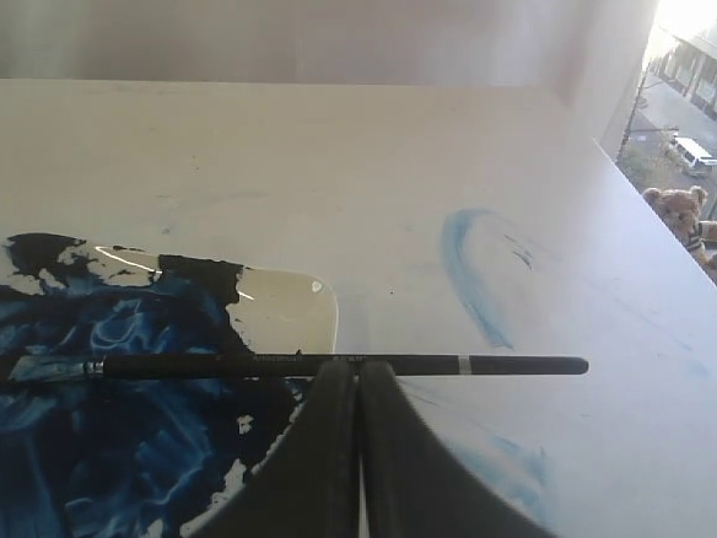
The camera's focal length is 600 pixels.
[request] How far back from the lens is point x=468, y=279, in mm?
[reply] 415 millimeters
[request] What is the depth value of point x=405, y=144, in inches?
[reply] 23.1 inches
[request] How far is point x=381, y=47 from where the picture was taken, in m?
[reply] 0.754 meters
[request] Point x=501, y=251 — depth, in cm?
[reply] 44.3 centimeters
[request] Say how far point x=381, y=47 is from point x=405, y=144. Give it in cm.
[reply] 23.1 centimeters
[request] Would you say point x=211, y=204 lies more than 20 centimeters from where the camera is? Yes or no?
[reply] Yes
